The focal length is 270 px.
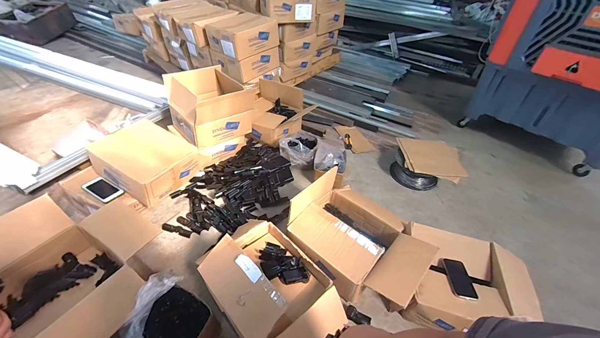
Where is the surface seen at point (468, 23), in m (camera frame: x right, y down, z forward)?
(1.416, -1.219, 2.249)

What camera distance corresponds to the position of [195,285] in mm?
918

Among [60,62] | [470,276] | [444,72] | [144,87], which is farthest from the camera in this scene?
[444,72]

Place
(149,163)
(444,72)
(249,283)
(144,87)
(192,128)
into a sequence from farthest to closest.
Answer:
1. (444,72)
2. (144,87)
3. (192,128)
4. (149,163)
5. (249,283)

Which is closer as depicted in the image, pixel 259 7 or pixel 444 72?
pixel 259 7

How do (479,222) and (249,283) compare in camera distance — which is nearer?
(249,283)

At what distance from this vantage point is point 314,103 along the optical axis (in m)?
1.779

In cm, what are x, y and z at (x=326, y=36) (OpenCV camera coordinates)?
(18.8, -95.0, 191.9)

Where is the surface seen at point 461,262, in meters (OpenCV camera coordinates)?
(0.548, 0.317, 0.910)

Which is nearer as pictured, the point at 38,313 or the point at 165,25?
the point at 38,313

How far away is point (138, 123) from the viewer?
1248 mm

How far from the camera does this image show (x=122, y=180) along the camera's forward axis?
102.2 cm

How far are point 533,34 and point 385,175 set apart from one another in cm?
101.1

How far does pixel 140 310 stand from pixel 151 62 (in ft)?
6.514

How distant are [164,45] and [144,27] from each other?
0.201m

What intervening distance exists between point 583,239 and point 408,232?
890mm

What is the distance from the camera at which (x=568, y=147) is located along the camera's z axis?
149.6 cm

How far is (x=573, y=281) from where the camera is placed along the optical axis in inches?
37.00

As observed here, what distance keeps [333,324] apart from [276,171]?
0.718 m

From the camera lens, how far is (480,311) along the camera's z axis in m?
0.780

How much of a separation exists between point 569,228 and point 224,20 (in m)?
2.073

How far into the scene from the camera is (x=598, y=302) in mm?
928

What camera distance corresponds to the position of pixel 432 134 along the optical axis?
70.10 inches
